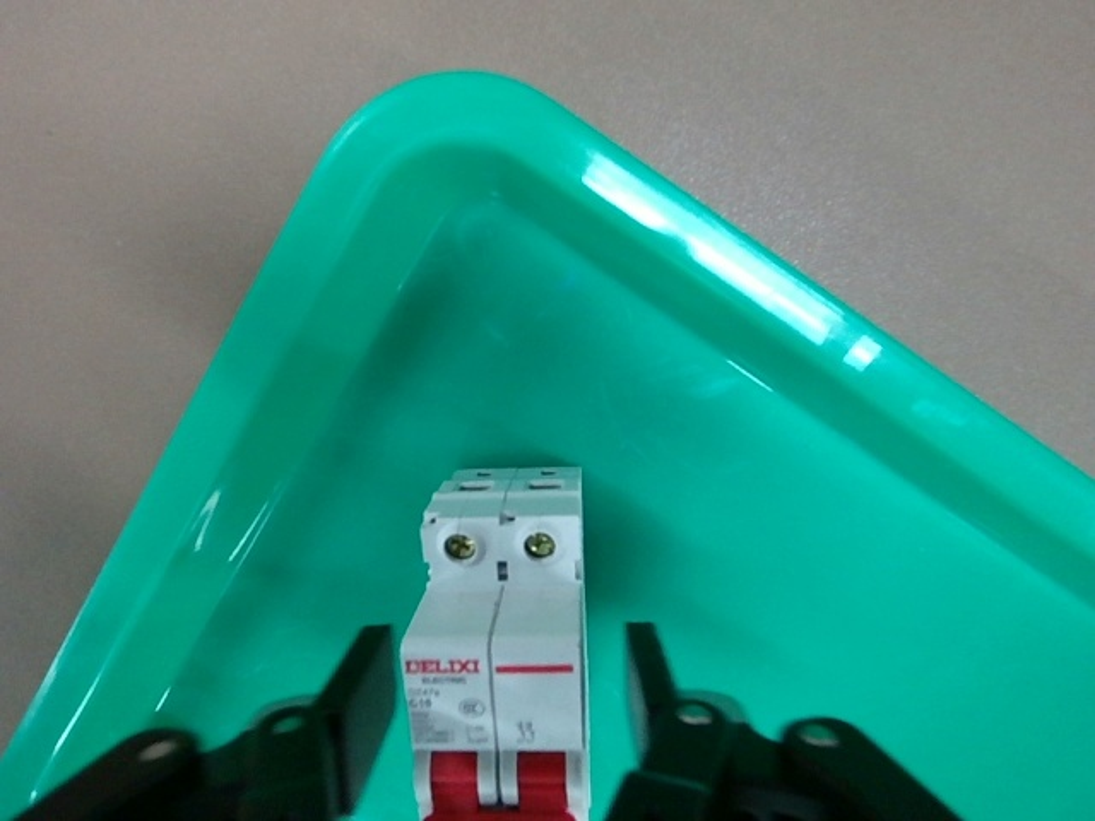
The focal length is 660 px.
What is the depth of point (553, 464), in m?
0.183
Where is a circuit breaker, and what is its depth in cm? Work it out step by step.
Pixel: (500, 657)
Opposite edges: (400, 647), (583, 643)
Size in pixels = √((583 − 400)² + (647 − 643)²) = 183 px
Physical size ≈ 3.7 cm
Depth = focal length × physical size ÷ size in pixels = 660 × 3.7 ÷ 183 = 13.3 cm
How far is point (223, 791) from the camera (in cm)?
10.3
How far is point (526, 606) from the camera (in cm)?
14.1
